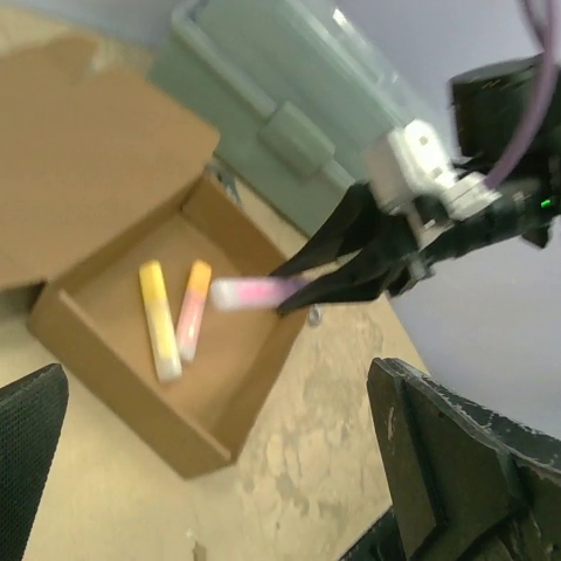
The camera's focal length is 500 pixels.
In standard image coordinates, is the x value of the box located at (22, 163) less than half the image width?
Yes

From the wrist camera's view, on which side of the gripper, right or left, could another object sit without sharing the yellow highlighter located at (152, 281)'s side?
Right

